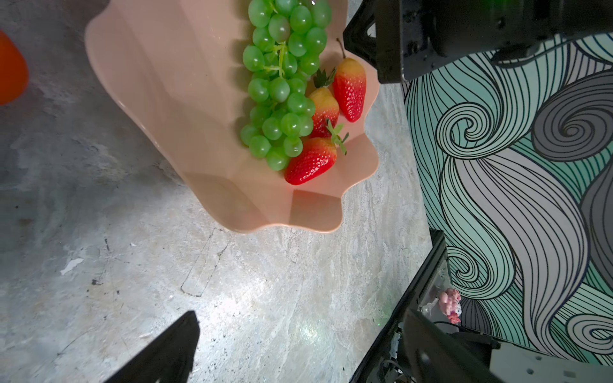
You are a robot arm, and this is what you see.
**Question:** am I lined up on the red strawberry at (x=350, y=80) to within 2 inches
**Answer:** no

**Question:** The distance from the gripper fingertips to the bowl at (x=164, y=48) is what? No need to be exact. Tell me briefly.
**Answer:** 7 inches away.

**Question:** What forward distance along the tool axis separates the fingertips from the red strawberry at (x=350, y=80)? No need to be exact. Tell me briefly.
**Answer:** Around 7 inches forward.

